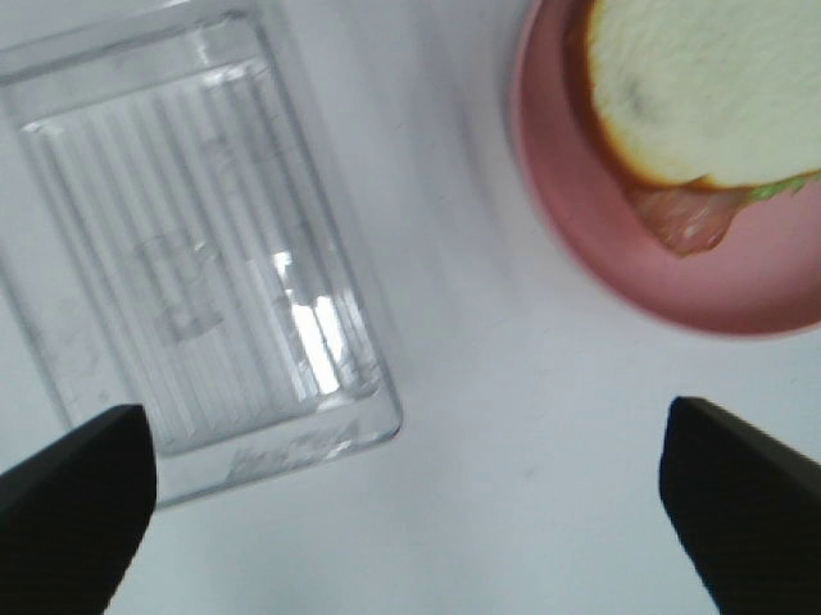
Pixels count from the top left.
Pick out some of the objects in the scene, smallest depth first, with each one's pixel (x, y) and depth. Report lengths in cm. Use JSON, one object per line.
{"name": "pink bowl", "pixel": [765, 277], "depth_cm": 30.7}
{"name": "clear plastic tray", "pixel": [182, 258], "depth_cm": 31.2}

